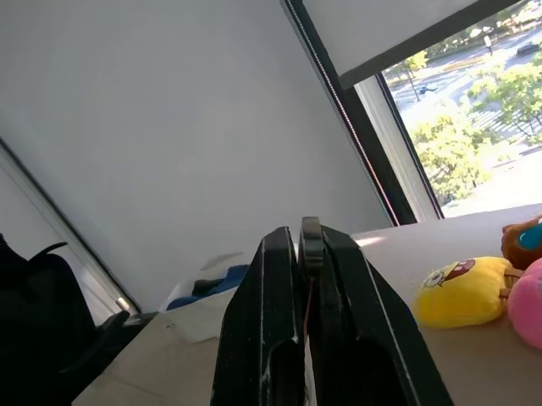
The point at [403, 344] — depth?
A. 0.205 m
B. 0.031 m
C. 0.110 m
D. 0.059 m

D

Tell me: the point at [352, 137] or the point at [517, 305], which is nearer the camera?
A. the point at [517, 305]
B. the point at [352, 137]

A

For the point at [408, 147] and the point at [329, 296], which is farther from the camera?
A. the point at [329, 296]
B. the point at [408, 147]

B

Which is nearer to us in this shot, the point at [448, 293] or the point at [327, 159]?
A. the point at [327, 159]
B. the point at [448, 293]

B

